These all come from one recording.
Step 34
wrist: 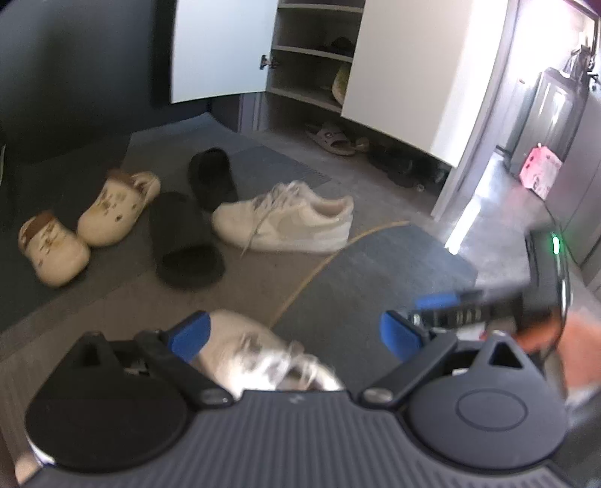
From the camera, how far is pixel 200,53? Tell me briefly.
694 mm, roughly.
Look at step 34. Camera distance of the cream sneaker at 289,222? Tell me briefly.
Roughly 519 mm.
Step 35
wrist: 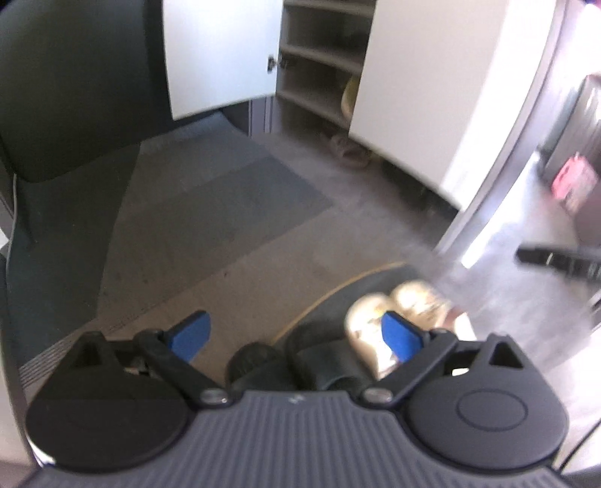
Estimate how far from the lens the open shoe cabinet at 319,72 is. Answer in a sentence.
I'd say 941 mm.
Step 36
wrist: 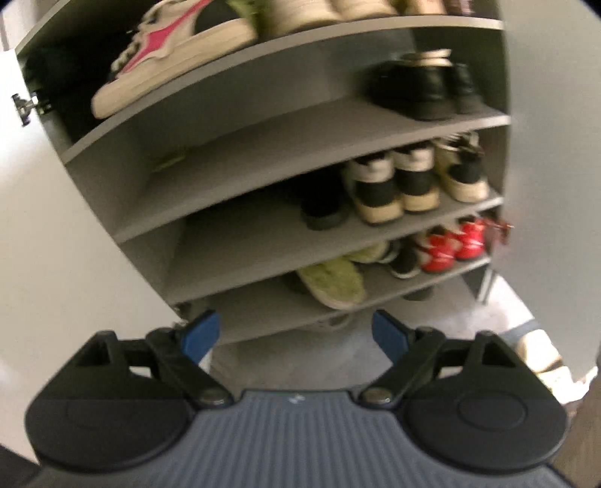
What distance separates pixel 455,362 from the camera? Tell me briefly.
82 mm or so.
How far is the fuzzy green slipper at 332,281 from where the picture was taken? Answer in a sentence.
That's 543 mm.
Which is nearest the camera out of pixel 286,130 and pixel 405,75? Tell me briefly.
Should be pixel 405,75.
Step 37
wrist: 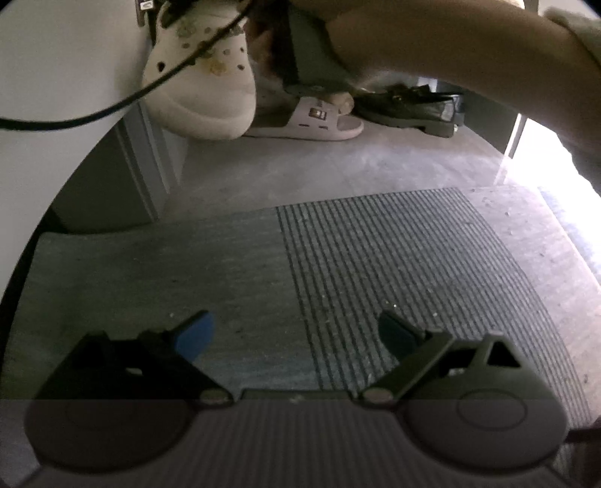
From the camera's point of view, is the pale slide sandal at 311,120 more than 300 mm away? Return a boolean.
true
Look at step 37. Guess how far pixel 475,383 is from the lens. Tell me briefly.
58 mm.
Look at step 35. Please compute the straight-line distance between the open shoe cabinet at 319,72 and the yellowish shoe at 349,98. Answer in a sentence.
That's roughly 365 mm.
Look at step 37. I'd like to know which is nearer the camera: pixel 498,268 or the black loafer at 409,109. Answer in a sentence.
Pixel 498,268 is closest.
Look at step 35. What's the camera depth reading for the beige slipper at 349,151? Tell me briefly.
Somewhere near 942 mm.
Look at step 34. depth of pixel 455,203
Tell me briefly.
Maybe 896 mm.
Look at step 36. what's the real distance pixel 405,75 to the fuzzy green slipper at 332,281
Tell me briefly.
Looks like 421 mm.
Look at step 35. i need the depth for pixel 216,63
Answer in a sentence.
I'd estimate 690 mm.
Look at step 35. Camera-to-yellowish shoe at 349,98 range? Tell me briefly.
704 mm from the camera.
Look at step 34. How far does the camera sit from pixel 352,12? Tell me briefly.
634 mm, roughly.
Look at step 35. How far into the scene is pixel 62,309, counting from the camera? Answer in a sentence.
I'd estimate 483 mm.
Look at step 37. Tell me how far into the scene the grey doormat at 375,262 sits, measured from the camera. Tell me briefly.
Approximately 307 mm.
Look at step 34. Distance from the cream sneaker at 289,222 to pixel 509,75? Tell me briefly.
Looks like 969 mm.
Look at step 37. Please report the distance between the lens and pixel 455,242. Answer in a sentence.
The camera is 334 mm from pixel 455,242.
